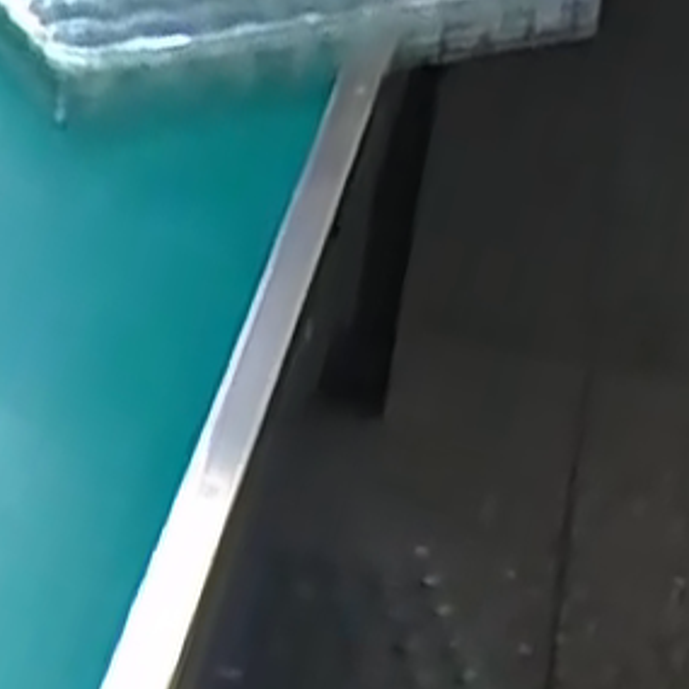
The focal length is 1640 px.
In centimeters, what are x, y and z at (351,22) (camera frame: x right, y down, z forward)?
(0.2, -14.6, 77.4)

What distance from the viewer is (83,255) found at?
63.9 centimetres

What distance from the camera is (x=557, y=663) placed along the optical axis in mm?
1491

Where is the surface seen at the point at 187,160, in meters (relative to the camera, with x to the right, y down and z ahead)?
(-0.069, -0.080, 0.723)

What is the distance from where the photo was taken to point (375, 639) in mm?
1136

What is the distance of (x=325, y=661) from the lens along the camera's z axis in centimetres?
111.2

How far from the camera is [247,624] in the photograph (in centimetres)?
109.0

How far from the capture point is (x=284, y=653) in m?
1.097

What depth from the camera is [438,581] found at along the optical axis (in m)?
1.232

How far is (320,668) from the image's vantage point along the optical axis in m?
1.108

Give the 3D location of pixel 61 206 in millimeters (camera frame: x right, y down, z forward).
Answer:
(-112, -55, 650)

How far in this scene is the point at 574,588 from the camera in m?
1.618
